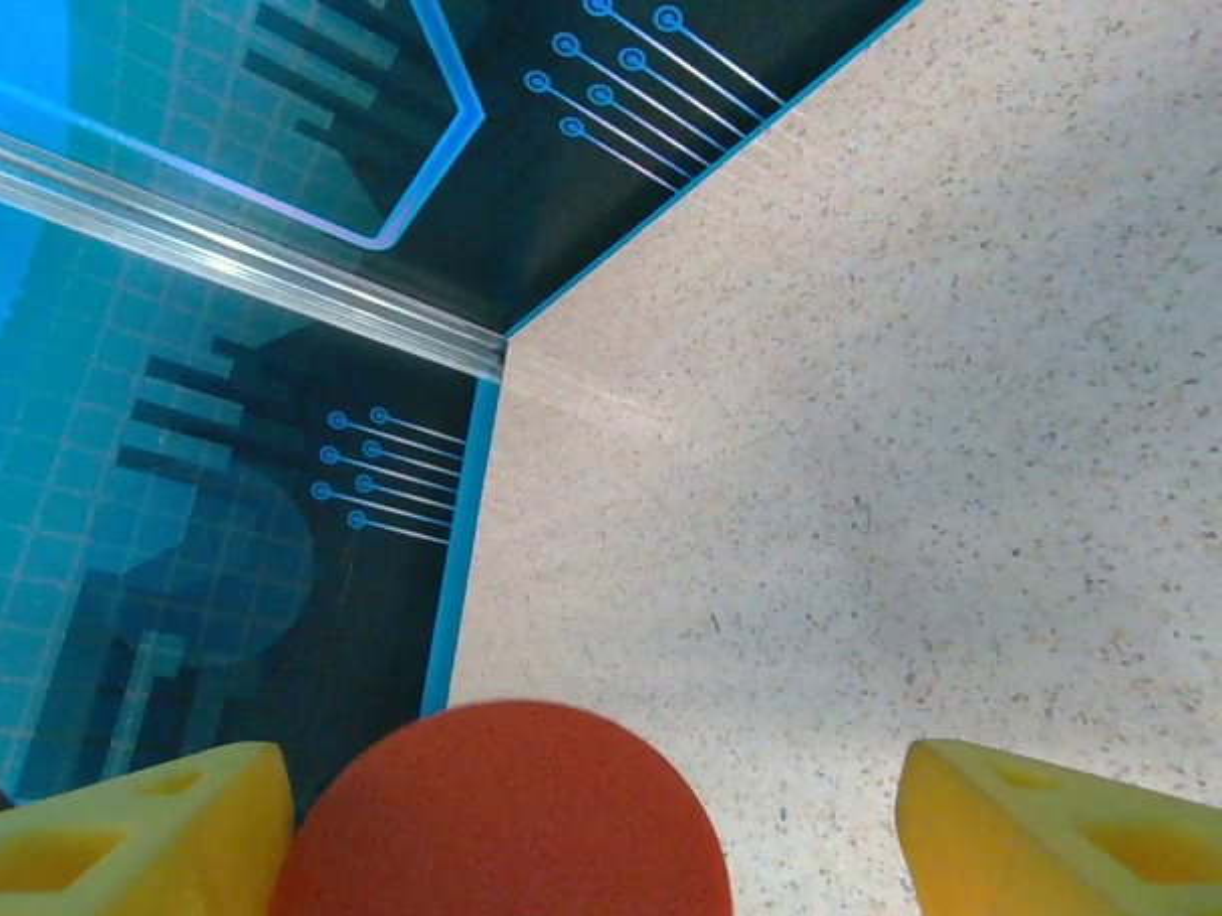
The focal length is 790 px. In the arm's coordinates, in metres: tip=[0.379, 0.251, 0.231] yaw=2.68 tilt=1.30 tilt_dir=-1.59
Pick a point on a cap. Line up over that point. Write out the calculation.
Cap: at (500, 808)
Spot straight below the gripper: (592, 784)
Offset right in the image ≈ -0.004 m
Offset up in the image ≈ -0.003 m
Image right, in the arm's axes = (cos(yaw), sin(yaw)) = (cos(2.68), sin(2.68)) = (-0.895, 0.445)
Image up, in the arm's axes = (-sin(yaw), cos(yaw)) = (-0.445, -0.895)
Move = offset right · image right + offset up · image up = -0.004 · (-0.895, 0.445) + (-0.003) · (-0.445, -0.895) = (0.005, 0.001) m
Goal = tip + move = (0.379, 0.251) + (0.005, 0.001) = (0.384, 0.252) m
Length of the move = √(0.005² + 0.001²) = 0.005 m
Lined up to begin with (within 0.02 m)? 0.005 < 0.02, so yes
